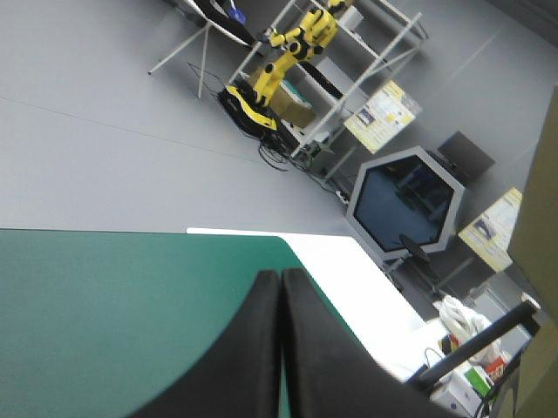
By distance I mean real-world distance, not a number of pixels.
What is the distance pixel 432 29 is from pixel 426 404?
5807 millimetres

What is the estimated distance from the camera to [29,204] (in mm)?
2029

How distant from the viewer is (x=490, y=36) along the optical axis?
493.9 centimetres

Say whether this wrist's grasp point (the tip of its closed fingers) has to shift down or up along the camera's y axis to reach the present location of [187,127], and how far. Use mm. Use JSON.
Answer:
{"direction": "up", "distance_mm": 579}

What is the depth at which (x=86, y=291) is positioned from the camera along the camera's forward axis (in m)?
0.590

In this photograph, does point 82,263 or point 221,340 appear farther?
point 82,263

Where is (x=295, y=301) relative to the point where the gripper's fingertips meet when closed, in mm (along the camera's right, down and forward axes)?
(3, -6, -24)

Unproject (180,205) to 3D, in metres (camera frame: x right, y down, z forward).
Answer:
(-0.630, 0.122, 2.872)

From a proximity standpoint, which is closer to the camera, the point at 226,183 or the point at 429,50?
the point at 226,183

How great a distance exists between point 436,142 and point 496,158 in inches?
25.80

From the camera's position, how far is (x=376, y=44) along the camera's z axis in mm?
5321

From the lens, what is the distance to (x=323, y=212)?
463.9 cm

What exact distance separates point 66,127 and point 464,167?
4.108 m

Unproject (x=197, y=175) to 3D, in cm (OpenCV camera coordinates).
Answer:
(-60.7, -9.6, 334.9)

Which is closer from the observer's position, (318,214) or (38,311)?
(38,311)

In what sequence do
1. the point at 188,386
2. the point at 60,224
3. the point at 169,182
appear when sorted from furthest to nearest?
the point at 169,182, the point at 60,224, the point at 188,386

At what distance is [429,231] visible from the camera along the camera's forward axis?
4747 millimetres

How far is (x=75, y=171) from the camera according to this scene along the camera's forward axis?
241.8 centimetres

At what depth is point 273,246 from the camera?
104.8 cm

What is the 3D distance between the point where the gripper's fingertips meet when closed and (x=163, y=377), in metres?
0.509

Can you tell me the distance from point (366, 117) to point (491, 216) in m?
1.761

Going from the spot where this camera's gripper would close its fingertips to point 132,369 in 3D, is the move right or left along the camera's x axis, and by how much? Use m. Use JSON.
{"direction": "left", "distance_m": 0.178}

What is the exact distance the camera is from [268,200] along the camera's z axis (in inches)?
153.24

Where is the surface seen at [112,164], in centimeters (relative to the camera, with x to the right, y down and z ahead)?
(-101.7, -14.8, 271.1)

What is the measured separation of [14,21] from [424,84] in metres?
4.220

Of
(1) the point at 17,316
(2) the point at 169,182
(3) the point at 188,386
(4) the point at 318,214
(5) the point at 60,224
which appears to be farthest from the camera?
(4) the point at 318,214

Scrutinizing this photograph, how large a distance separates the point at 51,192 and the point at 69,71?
4.827 ft
